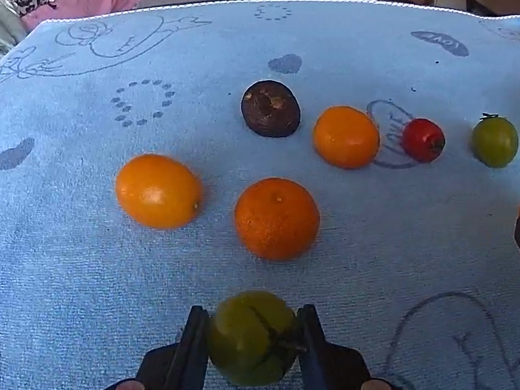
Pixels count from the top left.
What gripper opening do I need for the orange at x=275, y=210?

Probably around 38 mm.

The red tomato at x=421, y=137 and the green tomato at x=251, y=329: which of them is farther from the lens?

The red tomato is deeper.

Measured side to side, is the dark brown round fruit at x=272, y=111 larger than 53 mm?

No

Of the orange at x=275, y=210 and the dark brown round fruit at x=272, y=111, which one is farther from the camera?

I'd go with the dark brown round fruit.

Please give distance of the orange at x=275, y=210 from the red tomato at x=421, y=137.

~122 mm

